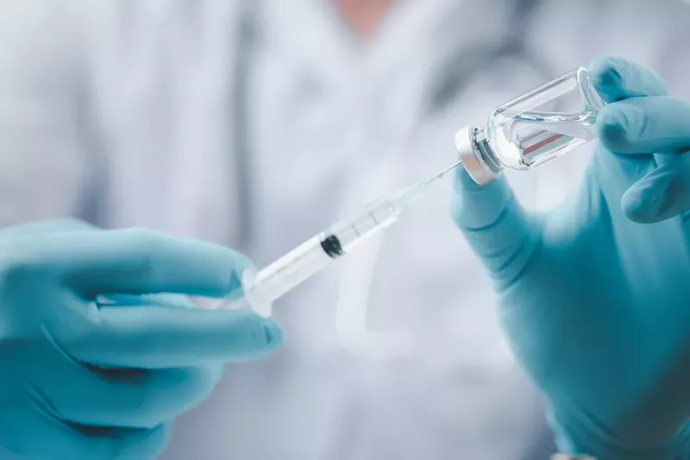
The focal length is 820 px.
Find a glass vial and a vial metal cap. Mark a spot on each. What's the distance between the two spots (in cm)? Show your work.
Glass vial: pixel (531, 127), depth ≈ 29.3 cm
Vial metal cap: pixel (472, 157), depth ≈ 29.4 cm
Offset in the image plane ≈ 2.3 cm
Depth offset = 29.4 - 29.3 = 0.1 cm
Straight-line distance = sqrt(offset in the image plane^2 + depth offset^2) = sqrt(2.3^2 + 0.1^2) = 2.3 cm
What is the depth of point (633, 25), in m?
0.389
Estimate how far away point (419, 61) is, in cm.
41.2
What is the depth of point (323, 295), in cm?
42.3
